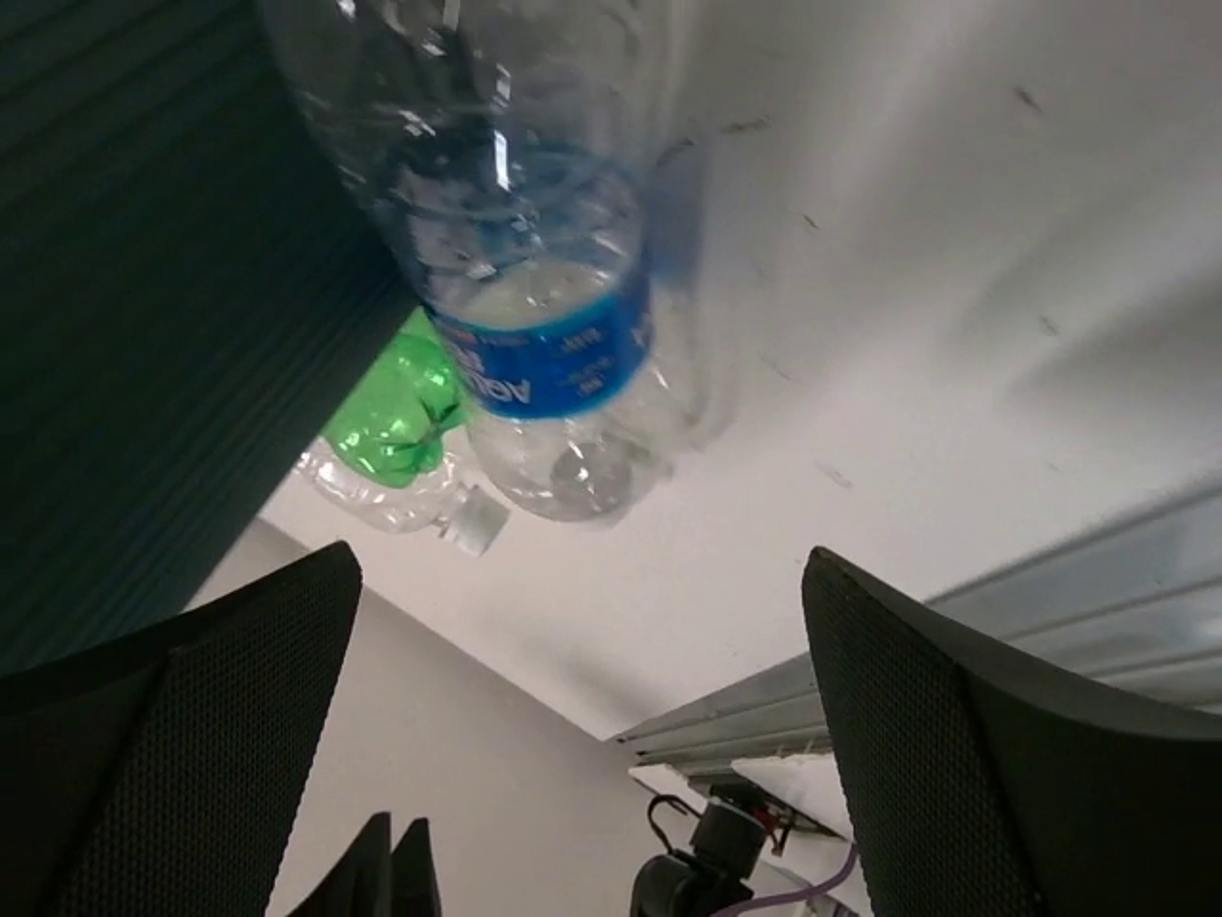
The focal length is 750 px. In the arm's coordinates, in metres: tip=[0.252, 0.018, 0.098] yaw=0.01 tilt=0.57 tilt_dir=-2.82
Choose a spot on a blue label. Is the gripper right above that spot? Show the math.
Blue label: at (562, 367)
Where the gripper would land: (771, 276)
Offset right in the picture ≈ -0.030 m
Offset up in the picture ≈ -0.004 m
Picture right, in the arm's axes = (cos(yaw), sin(yaw)) = (cos(0.01), sin(0.01)) = (1.000, 0.010)
Picture up, in the arm's axes = (-sin(yaw), cos(yaw)) = (-0.010, 1.000)
Move = offset right × picture right + offset up × picture up = -0.030 × (1.000, 0.010) + (-0.004) × (-0.010, 1.000) = (-0.030, -0.004) m
Goal = tip + move = (0.252, 0.018) + (-0.030, -0.004) = (0.222, 0.014) m
Distance to move = √((-0.030)² + (-0.004)²) = 0.030 m
Lined up (within 0.02 m)? 0.030 ≥ 0.02, so no
